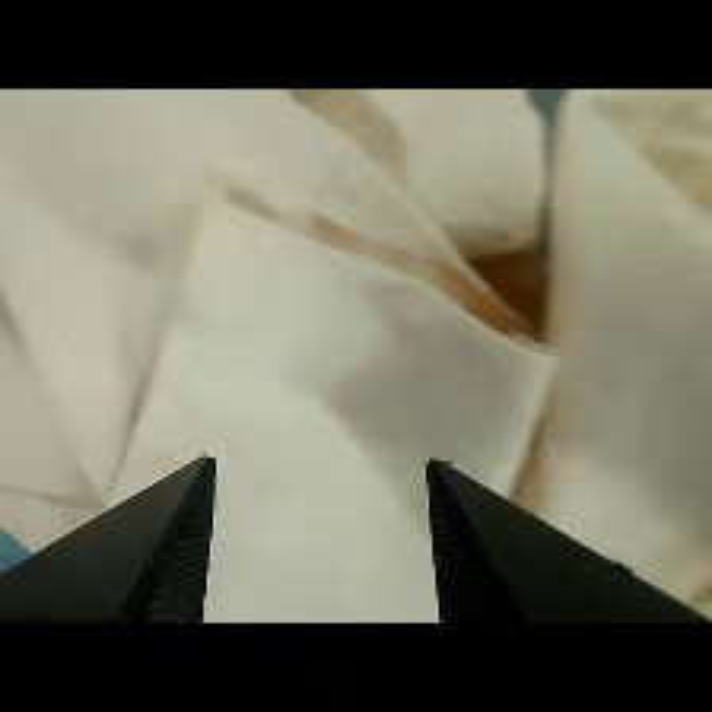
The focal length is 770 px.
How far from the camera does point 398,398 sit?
0.762 feet

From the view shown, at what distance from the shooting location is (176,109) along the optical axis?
211mm

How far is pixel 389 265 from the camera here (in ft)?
0.725

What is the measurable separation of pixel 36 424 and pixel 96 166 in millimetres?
84

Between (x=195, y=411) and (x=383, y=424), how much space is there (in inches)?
2.31

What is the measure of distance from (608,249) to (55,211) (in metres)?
0.159

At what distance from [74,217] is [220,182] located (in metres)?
0.045

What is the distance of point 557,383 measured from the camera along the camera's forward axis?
227mm

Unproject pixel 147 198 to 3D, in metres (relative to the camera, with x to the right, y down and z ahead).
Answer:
(-0.053, -0.049, 0.219)

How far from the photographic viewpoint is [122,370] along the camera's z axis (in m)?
0.236

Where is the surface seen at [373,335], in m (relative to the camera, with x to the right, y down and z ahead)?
(0.012, -0.010, 0.227)

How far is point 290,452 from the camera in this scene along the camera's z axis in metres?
0.242

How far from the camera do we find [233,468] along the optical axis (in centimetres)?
24.5

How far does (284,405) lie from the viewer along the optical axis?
23.6cm

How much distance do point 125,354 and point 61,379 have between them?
0.075 ft

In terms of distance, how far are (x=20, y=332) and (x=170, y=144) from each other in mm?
75

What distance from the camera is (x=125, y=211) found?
22.1 centimetres

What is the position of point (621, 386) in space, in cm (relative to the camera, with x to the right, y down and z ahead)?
(8.6, 0.5, 22.6)
